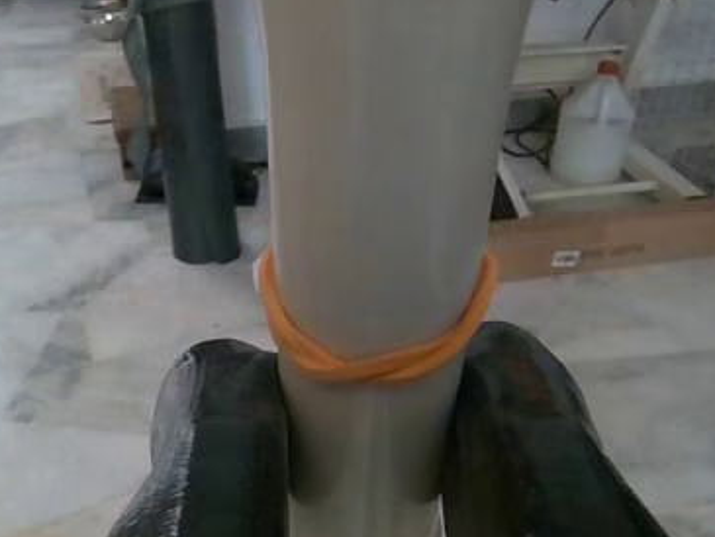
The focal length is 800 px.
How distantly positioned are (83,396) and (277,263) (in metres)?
1.171

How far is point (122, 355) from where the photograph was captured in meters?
1.243

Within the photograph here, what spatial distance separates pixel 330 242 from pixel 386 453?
0.092ft

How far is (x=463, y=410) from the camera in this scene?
8.9cm

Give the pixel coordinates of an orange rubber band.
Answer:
(373, 365)

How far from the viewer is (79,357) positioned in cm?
123.5

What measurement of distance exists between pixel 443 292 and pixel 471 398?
0.060 feet

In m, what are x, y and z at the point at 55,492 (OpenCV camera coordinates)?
(-0.393, 0.291, 1.000)

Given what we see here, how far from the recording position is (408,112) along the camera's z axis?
0.065m

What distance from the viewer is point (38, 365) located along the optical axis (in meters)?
1.214

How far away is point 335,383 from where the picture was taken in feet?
0.258

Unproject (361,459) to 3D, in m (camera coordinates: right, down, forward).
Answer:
(0.000, 0.021, 0.087)

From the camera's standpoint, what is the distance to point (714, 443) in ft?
3.664

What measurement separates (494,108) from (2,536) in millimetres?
1039

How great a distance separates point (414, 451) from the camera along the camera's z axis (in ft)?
0.288
